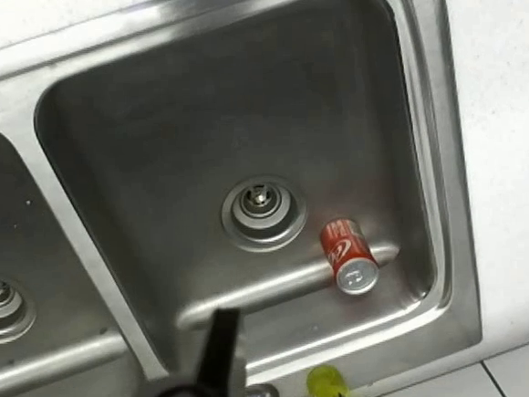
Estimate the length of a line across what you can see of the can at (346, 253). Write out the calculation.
Actual size ≈ 10.7 cm
Opposite edges: (331, 221), (365, 292)
Apparent size = √((365 − 331)² + (292 − 221)²) = 79 px
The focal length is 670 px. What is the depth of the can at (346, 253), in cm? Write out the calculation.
Distance from the camera = focal length × actual size / apparent size = 670 × 10.7 / 79 = 90.7 cm
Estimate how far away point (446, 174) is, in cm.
74.3
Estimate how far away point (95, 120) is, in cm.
74.8
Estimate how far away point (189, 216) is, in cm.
84.7
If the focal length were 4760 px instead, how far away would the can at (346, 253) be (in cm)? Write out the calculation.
Distance from the camera = focal length × actual size / apparent size = 4760 × 10.7 / 79 = 644.7 cm
